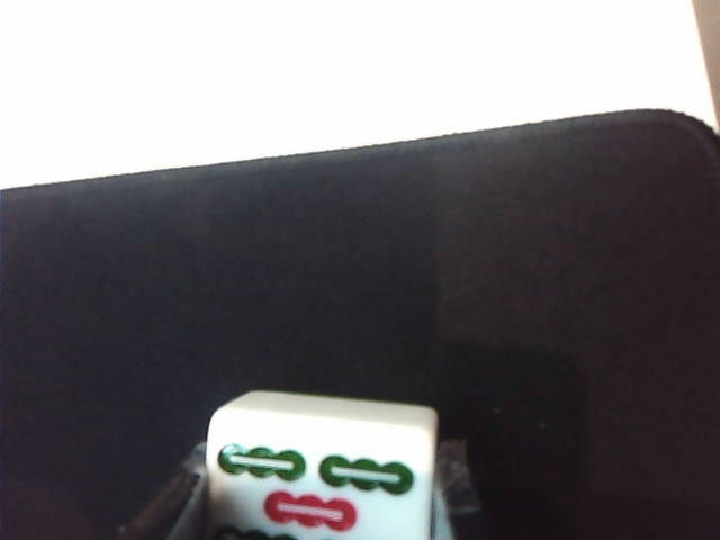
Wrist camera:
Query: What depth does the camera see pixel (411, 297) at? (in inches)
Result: 4.7 inches, roughly.
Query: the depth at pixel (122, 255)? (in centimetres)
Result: 13.2 centimetres from the camera.
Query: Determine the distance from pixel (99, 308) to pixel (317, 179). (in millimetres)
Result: roughly 66 millimetres
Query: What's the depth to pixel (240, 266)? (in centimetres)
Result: Estimated at 12.7 centimetres.
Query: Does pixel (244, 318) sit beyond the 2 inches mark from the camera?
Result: yes
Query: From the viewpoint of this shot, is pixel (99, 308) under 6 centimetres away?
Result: no
